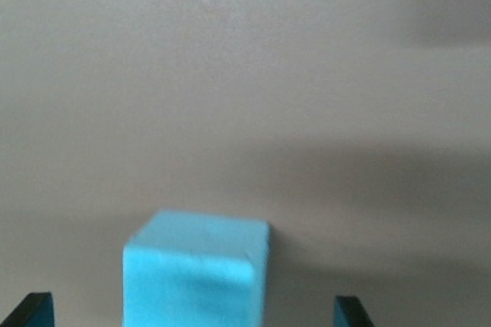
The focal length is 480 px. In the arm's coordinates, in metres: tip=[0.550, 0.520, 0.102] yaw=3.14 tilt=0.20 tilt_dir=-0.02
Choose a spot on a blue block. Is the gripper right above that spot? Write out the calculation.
Blue block: pixel (193, 299)
Where the gripper would land: (229, 248)
Offset right in the image ≈ -0.014 m
Offset up in the image ≈ -0.021 m
Image right, in the arm's axes = (cos(yaw), sin(yaw)) = (cos(3.14), sin(3.14)) = (-1.000, 0.002)
Image up, in the arm's axes = (-sin(yaw), cos(yaw)) = (-0.002, -1.000)
Move = offset right × image right + offset up × image up = -0.014 × (-1.000, 0.002) + (-0.021) × (-0.002, -1.000) = (0.014, 0.021) m
Target = tip + move = (0.550, 0.520) + (0.014, 0.021) = (0.564, 0.541) m
Distance to move = √(0.014² + 0.021²) = 0.025 m
Lined up (within 0.02 m)? 0.025 ≥ 0.02, so no
